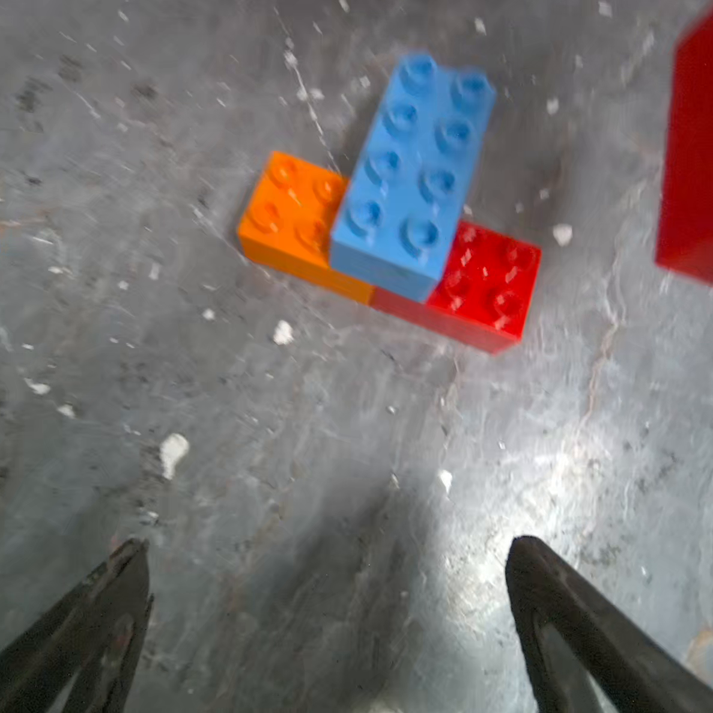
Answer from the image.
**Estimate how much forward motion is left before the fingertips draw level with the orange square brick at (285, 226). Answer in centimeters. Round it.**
About 7 centimeters

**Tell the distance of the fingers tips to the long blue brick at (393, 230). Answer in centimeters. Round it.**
About 8 centimeters

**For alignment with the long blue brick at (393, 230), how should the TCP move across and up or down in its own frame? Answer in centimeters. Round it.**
Right: 2 centimeters, up: 6 centimeters

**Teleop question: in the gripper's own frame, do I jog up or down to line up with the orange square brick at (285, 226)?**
Up

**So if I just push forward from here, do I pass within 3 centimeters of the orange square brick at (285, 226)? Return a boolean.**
False

